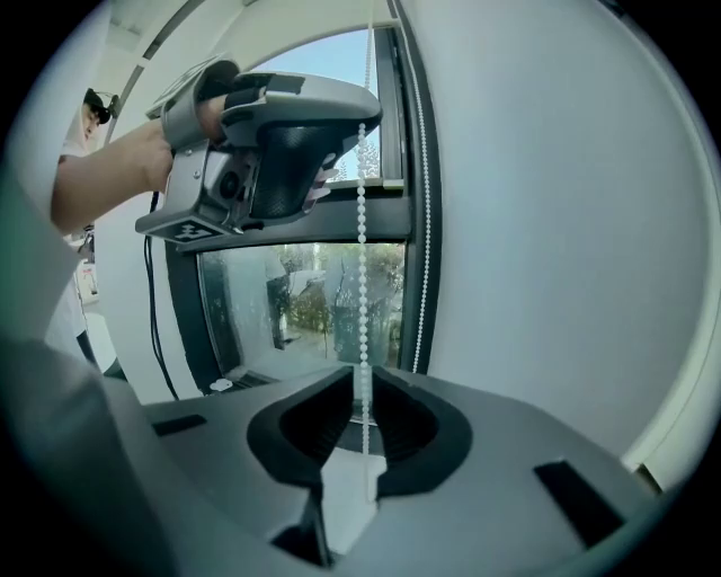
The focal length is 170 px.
Query: i need the depth for pixel (398, 389)
I need it in centimeters. No need to be exact.
Result: 7 cm
Query: I'd like to know how much farther pixel (443, 142) is than pixel (267, 139) from where the camera is. I need it in centimeters. No need to be exact.
Result: 8 cm
Query: For pixel (391, 200) and pixel (259, 222), whose distance to the camera is larger?
Result: pixel (391, 200)
